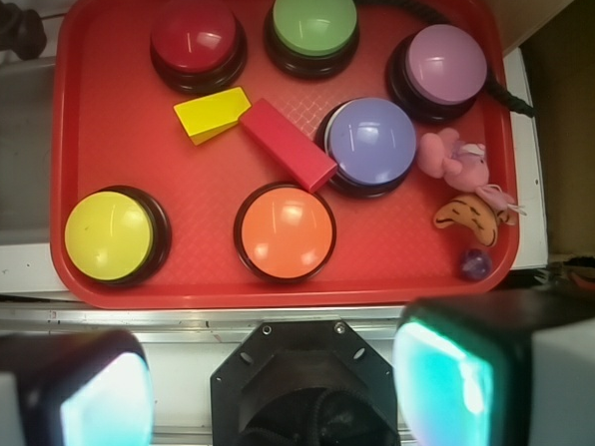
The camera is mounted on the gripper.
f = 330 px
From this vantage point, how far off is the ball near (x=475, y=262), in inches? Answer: 11.3
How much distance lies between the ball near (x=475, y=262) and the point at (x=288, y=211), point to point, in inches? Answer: 6.7
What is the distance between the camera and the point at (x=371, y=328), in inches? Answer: 11.6
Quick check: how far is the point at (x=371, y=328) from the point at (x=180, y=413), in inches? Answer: 7.4
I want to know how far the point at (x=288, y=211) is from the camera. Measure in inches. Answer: 10.5
